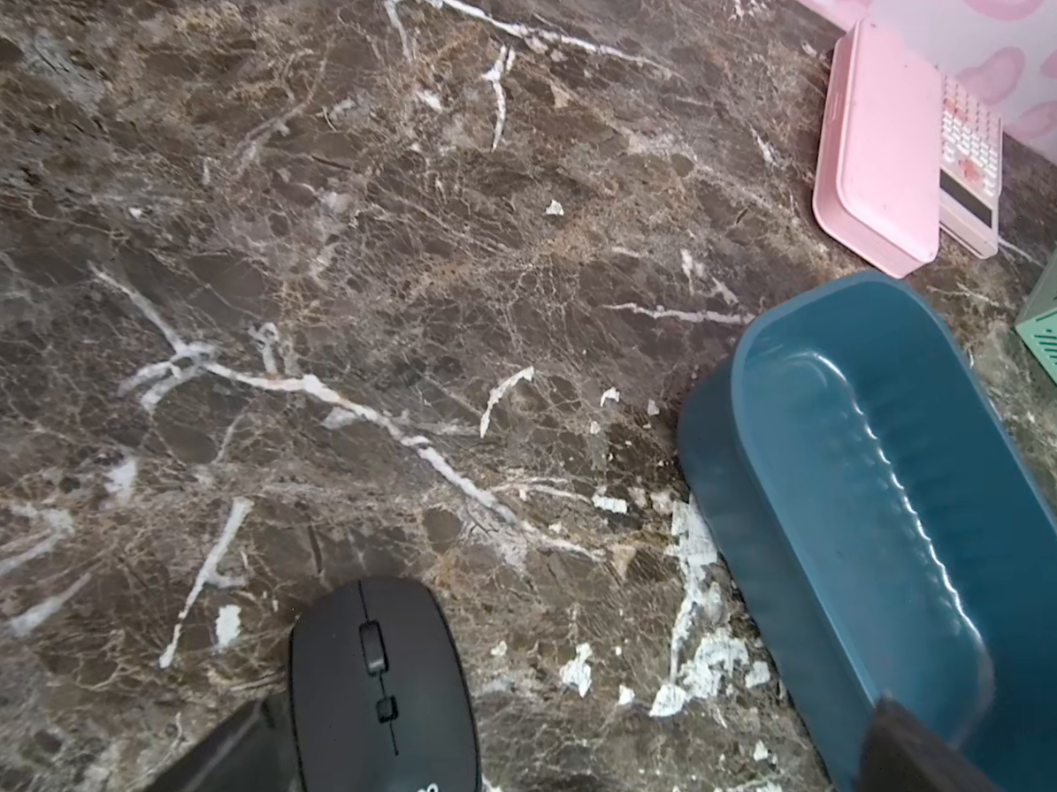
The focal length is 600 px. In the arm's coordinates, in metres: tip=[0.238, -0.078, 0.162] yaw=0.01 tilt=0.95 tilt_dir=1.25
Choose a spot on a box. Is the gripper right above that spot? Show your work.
Box: pixel (916, 509)
Going straight down, the gripper lands at: (421, 700)
Gap right in the picture ≈ 0.282 m
Gap up in the picture ≈ 0.087 m
Picture right, in the arm's axes = (cos(yaw), sin(yaw)) = (cos(0.01), sin(0.01)) = (1.000, 0.010)
Picture up, in the arm's axes = (-sin(yaw), cos(yaw)) = (-0.010, 1.000)
Move = gap right × picture right + gap up × picture up = 0.282 × (1.000, 0.010) + 0.087 × (-0.010, 1.000) = (0.281, 0.090) m
Goal = tip + move = (0.238, -0.078) + (0.281, 0.090) = (0.519, 0.012) m
Distance to move = √(0.281² + 0.090²) = 0.295 m
Lined up (within 0.02 m)? 0.295 ≥ 0.02, so no
